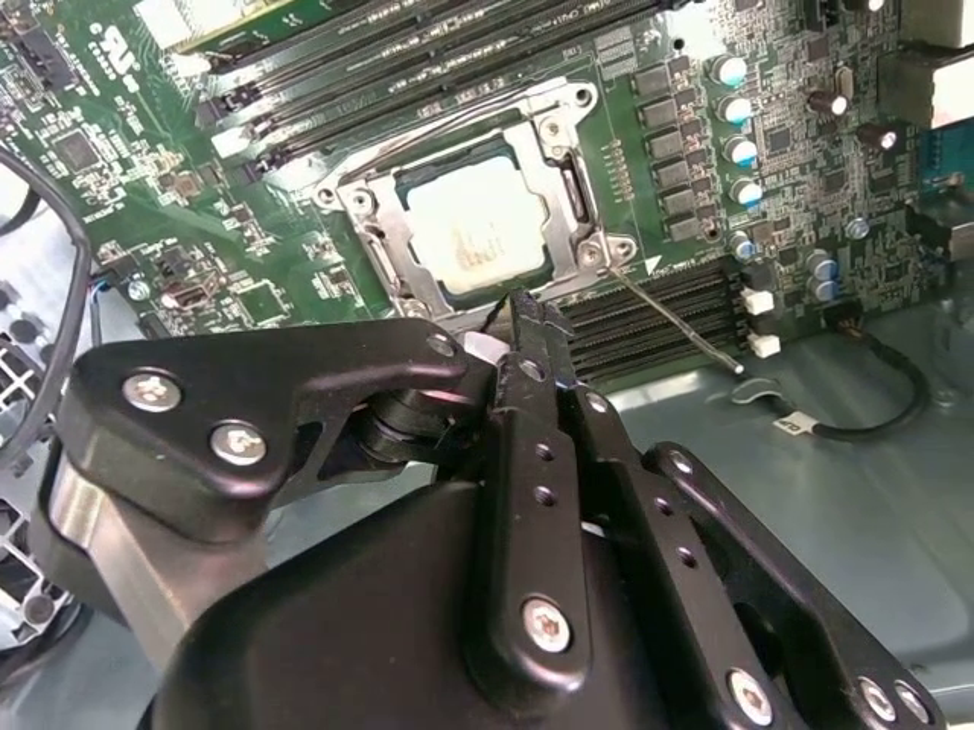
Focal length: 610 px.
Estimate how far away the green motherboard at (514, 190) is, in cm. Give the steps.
Actual size ≈ 30.2 cm
Opposite edges: (66, 190), (918, 190)
Apparent size = 918 − 66 = 852 px
Depth = focal length × actual size ÷ apparent size = 610 × 30.2 ÷ 852 = 21.6 cm
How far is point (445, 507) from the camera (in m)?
0.08
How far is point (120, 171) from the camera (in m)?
0.21
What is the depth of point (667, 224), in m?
0.21
